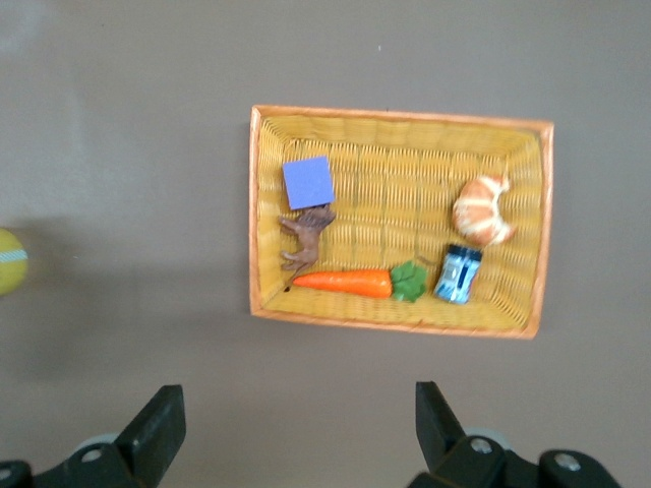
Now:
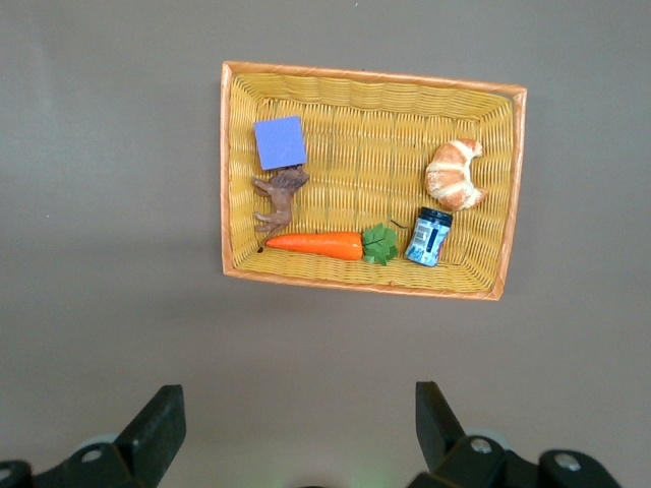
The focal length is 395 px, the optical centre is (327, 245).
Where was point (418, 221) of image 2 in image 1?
[447, 257]
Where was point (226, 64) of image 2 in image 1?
[255, 108]
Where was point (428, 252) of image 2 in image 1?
[459, 289]
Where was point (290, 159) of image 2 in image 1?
[318, 198]
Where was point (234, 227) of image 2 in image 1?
[262, 266]
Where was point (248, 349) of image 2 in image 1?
[274, 391]
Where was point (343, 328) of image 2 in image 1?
[371, 369]
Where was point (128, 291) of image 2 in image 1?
[153, 332]
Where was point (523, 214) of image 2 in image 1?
[553, 248]
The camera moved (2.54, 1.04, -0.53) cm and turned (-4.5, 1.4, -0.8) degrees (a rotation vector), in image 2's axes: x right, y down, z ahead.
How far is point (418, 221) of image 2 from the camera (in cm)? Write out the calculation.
Same point in image 1: (447, 257)
Lens distortion: small
With the camera's turn undone = (447, 257) rotated by (4.5, -1.4, 0.8) degrees = (437, 228)
Disparity in x = 437 - 418 = 19 px
Pixels from centre = 437 - 327 = 110 px
Depth = (focal length * move right - pixels from centre * move ahead) / disparity = (395 * 2.54 - 110 * (-0.53)) / 19 = (1003.3 - (-58.3)) / 19 = 1061.6 / 19 = 55.9 cm
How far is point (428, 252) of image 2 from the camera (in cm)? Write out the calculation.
Same point in image 1: (459, 289)
Lens distortion: small
With the camera's turn undone = (459, 289) rotated by (4.5, -1.4, 0.8) degrees = (447, 259)
Disparity in x = 447 - 428 = 19 px
Pixels from centre = 447 - 327 = 120 px
Depth = (focal length * move right - pixels from centre * move ahead) / disparity = (395 * 2.54 - 120 * (-0.53)) / 19 = (1003.3 - (-63.6)) / 19 = 1066.9 / 19 = 56.2 cm
